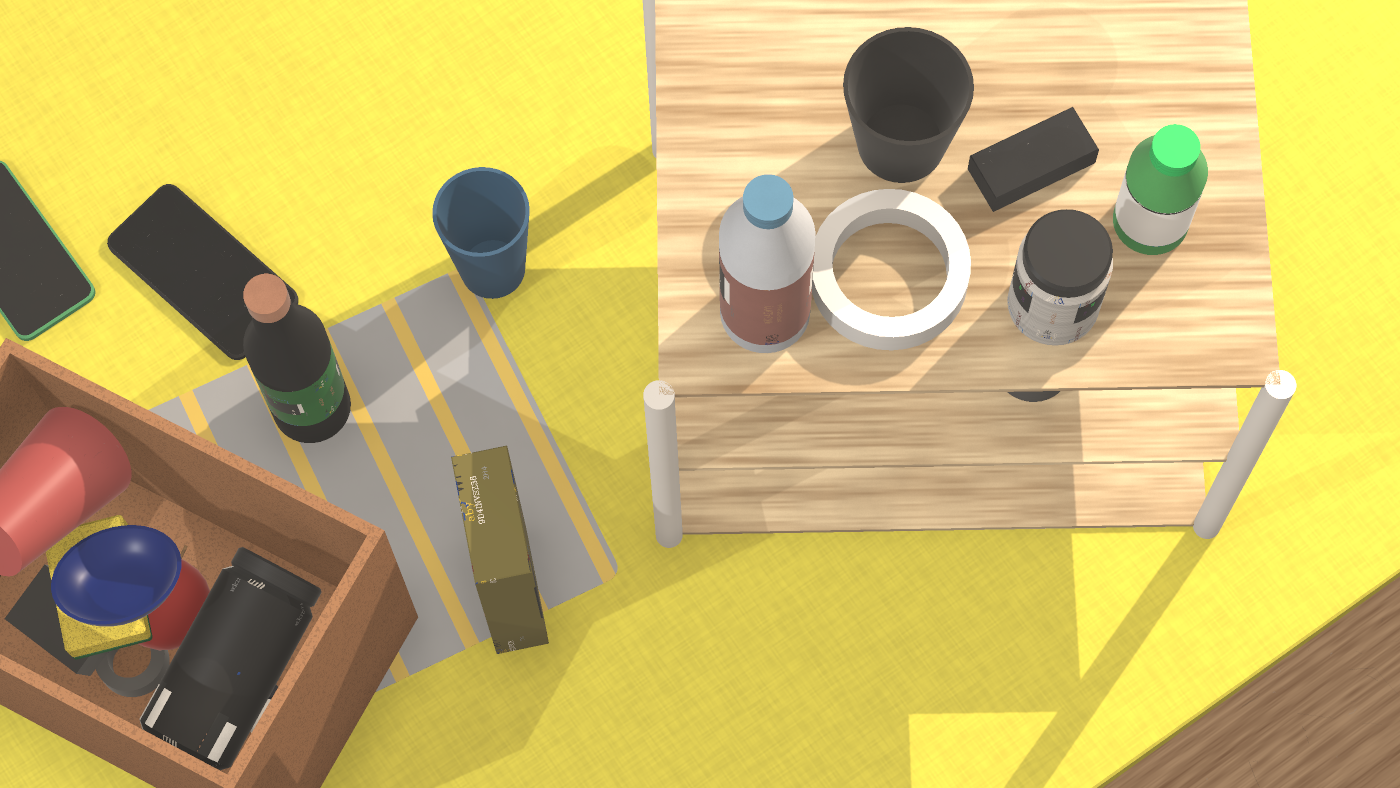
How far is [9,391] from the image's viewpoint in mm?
2008

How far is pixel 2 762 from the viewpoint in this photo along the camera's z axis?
2107 millimetres

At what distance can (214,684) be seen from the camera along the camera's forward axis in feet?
6.502

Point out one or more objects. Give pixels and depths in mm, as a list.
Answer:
- bottle (293, 363): 2045 mm
- block (1033, 159): 1895 mm

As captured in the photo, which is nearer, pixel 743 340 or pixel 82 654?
pixel 743 340

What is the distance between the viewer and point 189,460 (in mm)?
2001

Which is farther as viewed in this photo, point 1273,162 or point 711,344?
point 1273,162

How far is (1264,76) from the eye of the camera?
2282 millimetres

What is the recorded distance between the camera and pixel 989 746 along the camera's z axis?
2.103 metres

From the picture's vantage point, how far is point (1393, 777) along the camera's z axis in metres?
2.834

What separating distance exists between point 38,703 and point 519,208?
1.666ft

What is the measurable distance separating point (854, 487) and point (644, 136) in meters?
0.333

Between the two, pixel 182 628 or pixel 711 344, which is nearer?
pixel 711 344

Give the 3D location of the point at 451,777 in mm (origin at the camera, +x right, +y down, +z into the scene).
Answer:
(-181, 279, 2099)

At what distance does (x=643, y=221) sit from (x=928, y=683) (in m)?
0.426

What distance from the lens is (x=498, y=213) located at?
2.197m

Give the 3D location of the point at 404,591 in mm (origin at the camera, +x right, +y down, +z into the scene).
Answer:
(-211, 141, 2063)

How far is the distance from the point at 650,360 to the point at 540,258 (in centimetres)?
12.1
